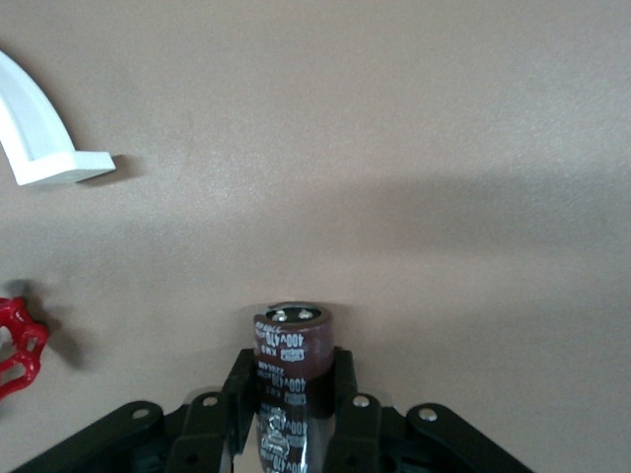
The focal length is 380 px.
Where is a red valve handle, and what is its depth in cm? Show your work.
Pixel: (30, 335)
Edges: (24, 300), (24, 387)
Span in the image = 387 - 300 = 87 px
True span ~ 3.9 cm
Distance from the camera = focal length * true span / span in the image = 380 * 3.9 / 87 = 17.0 cm
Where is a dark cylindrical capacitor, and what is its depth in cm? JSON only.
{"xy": [294, 347], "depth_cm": 13.1}
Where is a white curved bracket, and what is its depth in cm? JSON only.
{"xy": [35, 142], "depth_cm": 14.7}
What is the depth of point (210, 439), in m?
0.09
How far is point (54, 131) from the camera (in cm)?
15.6
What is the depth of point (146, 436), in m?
0.10
